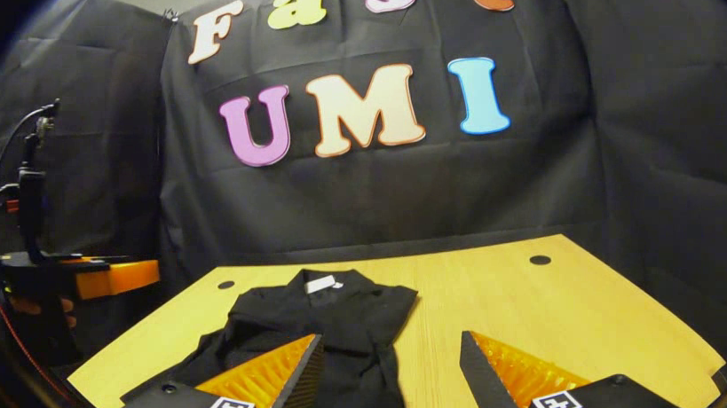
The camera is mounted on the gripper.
- the yellow table @ 584,327 camera range: 317 millimetres
- the black garment @ 344,380 camera range: 330 millimetres
- the point at 230,176 camera range: 1002 millimetres
- the point at 550,200 camera range: 897 millimetres
- the point at 514,238 camera range: 942 millimetres
- the point at 556,91 camera range: 807 millimetres
- the point at 249,257 range from camera: 1053 millimetres
- depth of the point at 491,154: 891 millimetres
